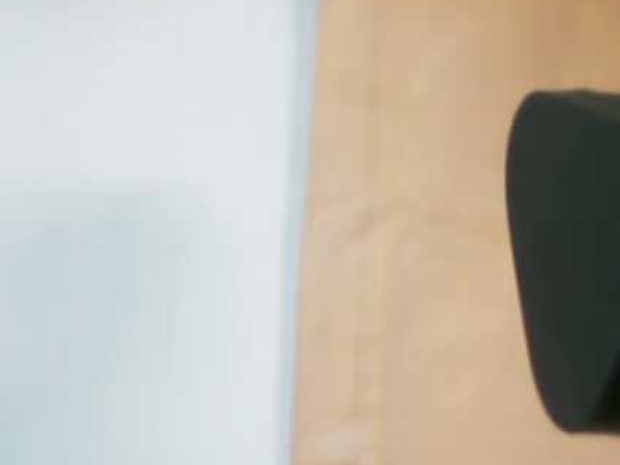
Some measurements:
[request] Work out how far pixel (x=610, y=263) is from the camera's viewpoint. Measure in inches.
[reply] 3.1in.
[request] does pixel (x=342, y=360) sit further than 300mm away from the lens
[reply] No.
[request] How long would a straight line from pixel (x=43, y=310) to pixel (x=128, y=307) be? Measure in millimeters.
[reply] Approximately 19mm.
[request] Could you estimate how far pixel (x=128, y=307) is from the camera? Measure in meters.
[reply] Approximately 0.173m.
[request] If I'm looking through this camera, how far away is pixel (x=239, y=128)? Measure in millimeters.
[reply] Around 181mm.
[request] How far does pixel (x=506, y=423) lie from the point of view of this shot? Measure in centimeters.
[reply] Estimated at 17.2cm.
